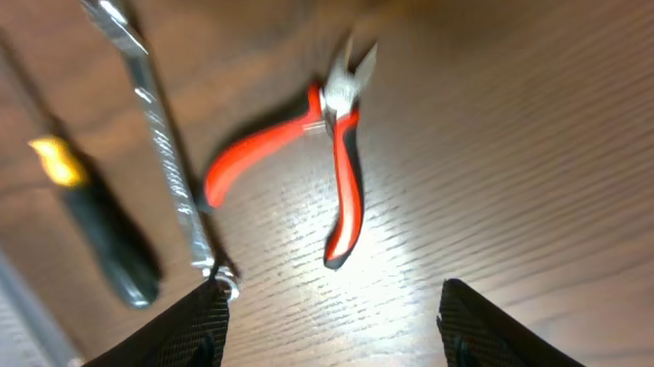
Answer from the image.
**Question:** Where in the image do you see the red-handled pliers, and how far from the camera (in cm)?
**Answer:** x=344, y=184, 17.6 centimeters

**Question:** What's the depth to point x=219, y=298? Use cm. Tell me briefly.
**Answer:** I'd estimate 9.2 centimeters.

